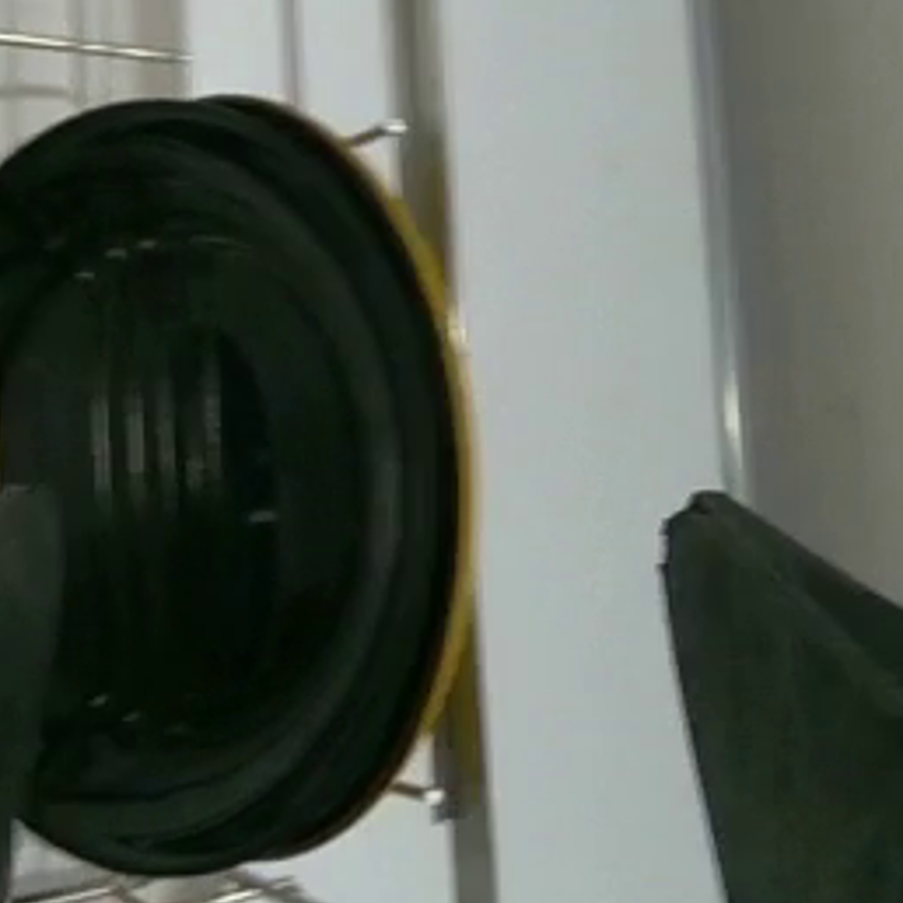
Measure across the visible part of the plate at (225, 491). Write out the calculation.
Actual span: about 14.7 cm
Edges: (176, 99), (176, 873)
Span in pixels = 873 - 99 = 774 px
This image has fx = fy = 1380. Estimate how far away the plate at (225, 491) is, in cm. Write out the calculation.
Depth = focal length * actual span / span in pixels = 1380 * 14.7 / 774 = 26.2 cm
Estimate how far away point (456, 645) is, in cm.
22.8
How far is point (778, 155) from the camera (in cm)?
55.7
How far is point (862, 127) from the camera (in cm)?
52.9
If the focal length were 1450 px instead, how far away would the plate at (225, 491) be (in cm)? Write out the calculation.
Depth = focal length * actual span / span in pixels = 1450 * 14.7 / 774 = 27.5 cm
